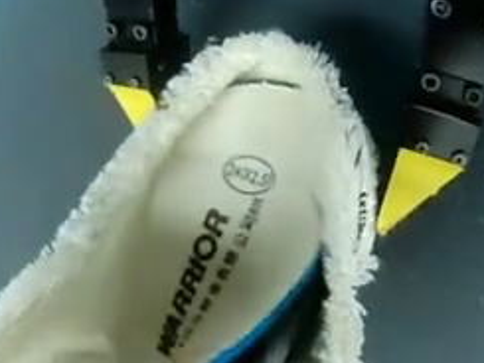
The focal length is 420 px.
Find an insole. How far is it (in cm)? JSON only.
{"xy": [226, 229], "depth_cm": 11.3}
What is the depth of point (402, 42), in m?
0.131
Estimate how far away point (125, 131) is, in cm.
18.1
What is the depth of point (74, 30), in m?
0.196
